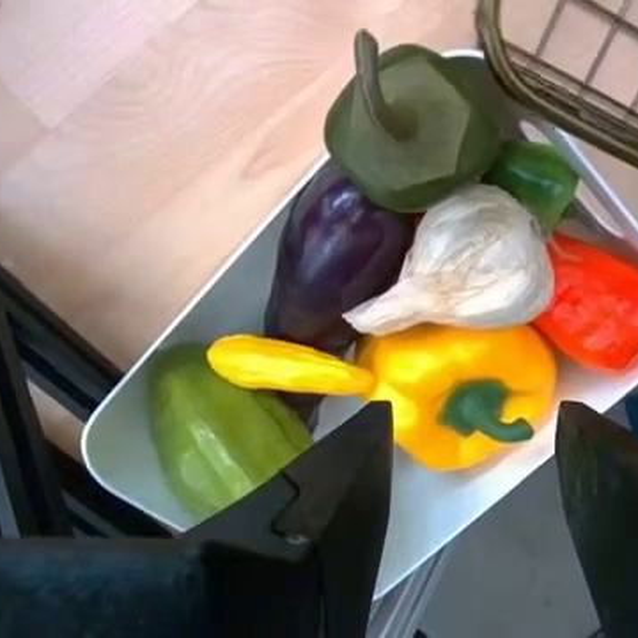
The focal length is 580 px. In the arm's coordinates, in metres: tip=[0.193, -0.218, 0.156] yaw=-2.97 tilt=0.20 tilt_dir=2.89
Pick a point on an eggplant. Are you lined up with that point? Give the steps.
Eggplant: pixel (328, 248)
Spot straight below the gripper: (383, 268)
Gap right in the image ≈ -0.017 m
Gap up in the image ≈ 0.007 m
Image right, in the arm's axes = (cos(yaw), sin(yaw)) = (cos(-2.97), sin(-2.97)) = (-0.985, -0.171)
Image up, in the arm's axes = (-sin(yaw), cos(yaw)) = (0.171, -0.985)
Move = gap right * image right + gap up * image up = -0.017 * (-0.985, -0.171) + 0.007 * (0.171, -0.985) = (0.018, -0.004) m
Target = tip + move = (0.193, -0.218) + (0.018, -0.004) = (0.211, -0.222) m
Length of the move = sqrt(0.018^2 + (-0.004)^2) = 0.018 m
Lined up (within 0.02 m)? 0.018 < 0.02, so yes
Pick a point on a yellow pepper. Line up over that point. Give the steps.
Yellow pepper: pixel (463, 394)
Spot straight below the gripper: (383, 268)
Gap right in the image ≈ 0.028 m
Gap up in the image ≈ -0.049 m
Image right, in the arm's axes = (cos(yaw), sin(yaw)) = (cos(-2.97), sin(-2.97)) = (-0.985, -0.171)
Image up, in the arm's axes = (-sin(yaw), cos(yaw)) = (0.171, -0.985)
Move = gap right * image right + gap up * image up = 0.028 * (-0.985, -0.171) + (-0.049) * (0.171, -0.985) = (-0.036, 0.043) m
Target = tip + move = (0.193, -0.218) + (-0.036, 0.043) = (0.157, -0.175) m
Length of the move = sqrt((-0.036)^2 + 0.043^2) = 0.056 m
Lined up before moving (within 0.02 m)? 0.056 >= 0.02, so no
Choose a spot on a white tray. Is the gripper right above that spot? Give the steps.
White tray: pixel (151, 465)
Spot straight below the gripper: (383, 268)
Gap right in the image ≈ -0.090 m
Gap up in the image ≈ -0.077 m
Image right, in the arm's axes = (cos(yaw), sin(yaw)) = (cos(-2.97), sin(-2.97)) = (-0.985, -0.171)
Image up, in the arm's axes = (-sin(yaw), cos(yaw)) = (0.171, -0.985)
Move = gap right * image right + gap up * image up = -0.090 * (-0.985, -0.171) + (-0.077) * (0.171, -0.985) = (0.075, 0.091) m
Target = tip + move = (0.193, -0.218) + (0.075, 0.091) = (0.268, -0.127) m
Length of the move = sqrt(0.075^2 + 0.091^2) = 0.118 m
Lined up (within 0.02 m)? 0.118 >= 0.02, so no
